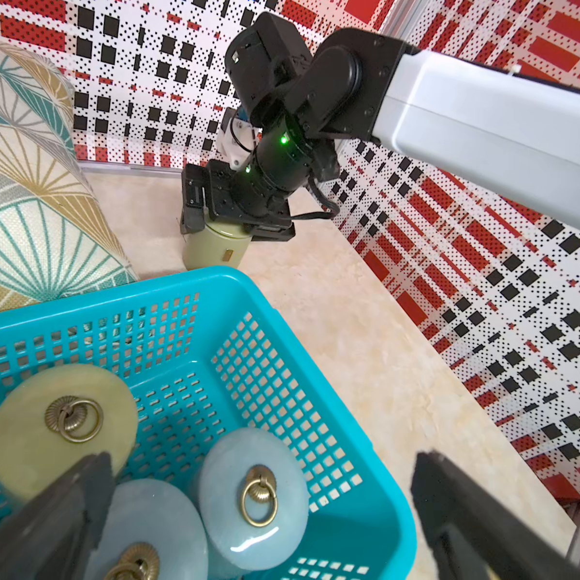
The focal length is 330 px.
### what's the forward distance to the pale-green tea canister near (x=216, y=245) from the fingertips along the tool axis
31.9 centimetres

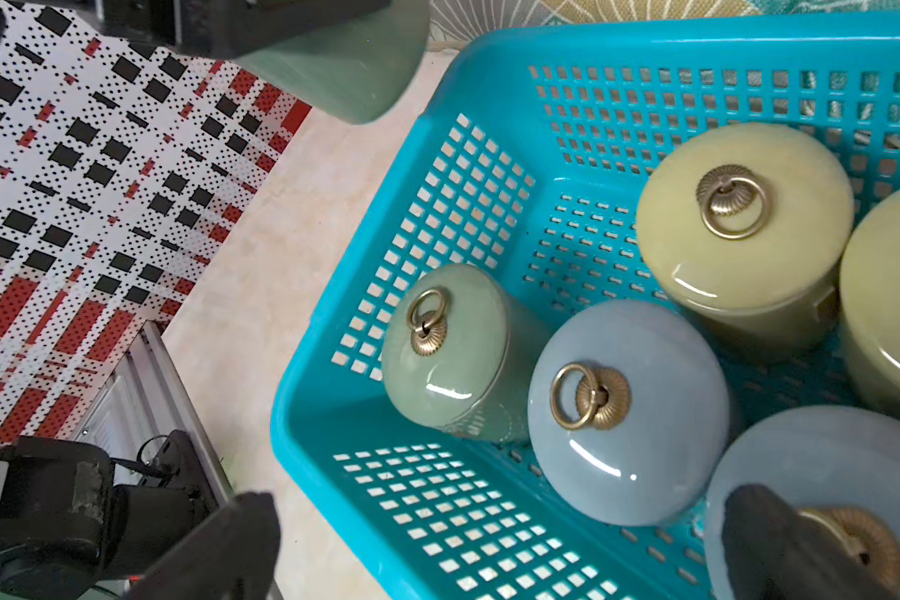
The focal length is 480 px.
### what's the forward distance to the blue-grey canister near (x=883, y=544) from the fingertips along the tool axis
2.0 centimetres

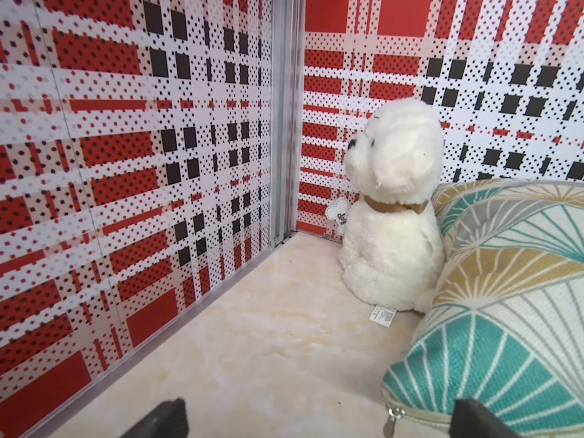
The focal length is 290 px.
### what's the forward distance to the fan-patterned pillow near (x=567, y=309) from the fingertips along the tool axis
6.4 centimetres

